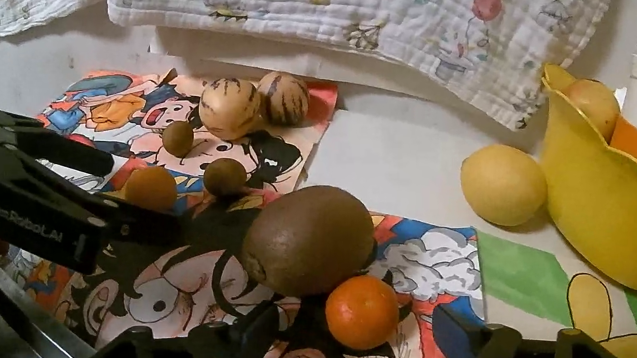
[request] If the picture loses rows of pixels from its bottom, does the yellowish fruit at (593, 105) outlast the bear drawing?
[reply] yes
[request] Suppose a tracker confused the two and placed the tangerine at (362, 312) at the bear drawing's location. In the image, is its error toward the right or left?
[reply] right
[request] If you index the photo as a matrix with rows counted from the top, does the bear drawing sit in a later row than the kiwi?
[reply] yes
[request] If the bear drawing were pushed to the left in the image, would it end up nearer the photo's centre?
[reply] yes
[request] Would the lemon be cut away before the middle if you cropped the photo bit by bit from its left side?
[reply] no
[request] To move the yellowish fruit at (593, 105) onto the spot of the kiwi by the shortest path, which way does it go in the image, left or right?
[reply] left
